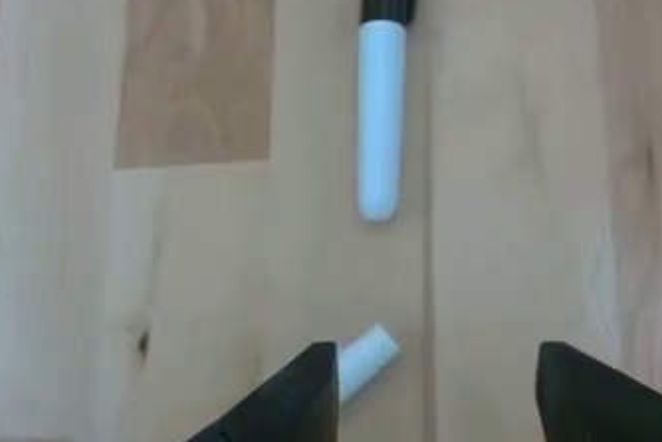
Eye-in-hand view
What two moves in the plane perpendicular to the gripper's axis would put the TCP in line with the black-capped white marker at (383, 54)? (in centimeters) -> left 0.9 / up 4.6
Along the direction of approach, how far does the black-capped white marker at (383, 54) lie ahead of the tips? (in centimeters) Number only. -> 7.4
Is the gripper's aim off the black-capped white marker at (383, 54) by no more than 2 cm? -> no
